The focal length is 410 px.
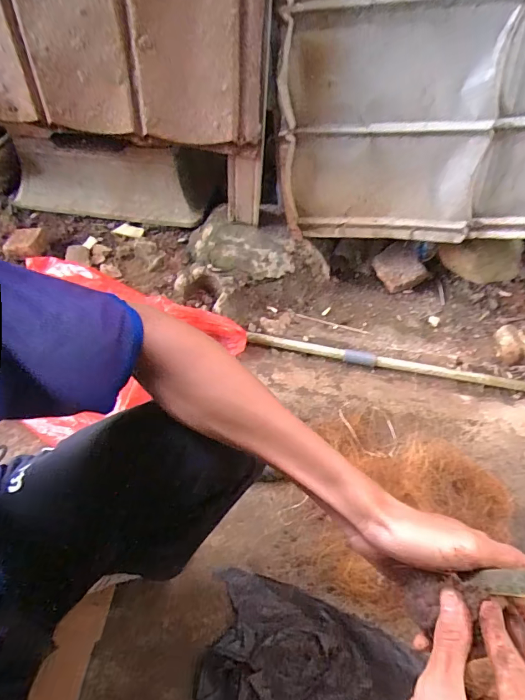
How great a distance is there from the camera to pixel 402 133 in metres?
0.85

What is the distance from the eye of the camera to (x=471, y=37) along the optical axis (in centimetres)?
73.8

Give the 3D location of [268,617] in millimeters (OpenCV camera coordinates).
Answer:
(8, 409, 628)

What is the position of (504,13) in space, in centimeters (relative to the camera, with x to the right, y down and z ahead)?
(41.0, -57.0, 70.0)

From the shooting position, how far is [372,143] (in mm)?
884

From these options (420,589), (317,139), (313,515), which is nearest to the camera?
(420,589)

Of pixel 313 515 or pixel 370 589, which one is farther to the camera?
pixel 313 515

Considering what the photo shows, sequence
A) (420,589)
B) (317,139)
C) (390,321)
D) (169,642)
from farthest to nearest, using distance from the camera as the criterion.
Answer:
(390,321), (317,139), (169,642), (420,589)

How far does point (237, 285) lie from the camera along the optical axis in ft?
3.25

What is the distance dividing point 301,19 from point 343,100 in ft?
0.56

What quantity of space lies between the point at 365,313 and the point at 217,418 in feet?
2.62

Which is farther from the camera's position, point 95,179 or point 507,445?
point 95,179

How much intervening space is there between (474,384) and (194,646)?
75.2 centimetres

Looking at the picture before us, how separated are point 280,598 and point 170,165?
0.99m

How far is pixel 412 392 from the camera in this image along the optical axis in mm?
907

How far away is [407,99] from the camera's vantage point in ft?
2.80

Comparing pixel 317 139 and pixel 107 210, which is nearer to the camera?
pixel 317 139

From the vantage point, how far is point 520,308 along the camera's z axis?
1112mm

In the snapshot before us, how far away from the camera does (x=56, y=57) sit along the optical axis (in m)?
0.80

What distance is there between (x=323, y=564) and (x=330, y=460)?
0.46m

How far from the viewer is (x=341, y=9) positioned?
75.8 centimetres

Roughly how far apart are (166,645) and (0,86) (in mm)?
1093

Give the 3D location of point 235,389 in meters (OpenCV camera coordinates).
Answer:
(-0.022, 0.032, 0.328)
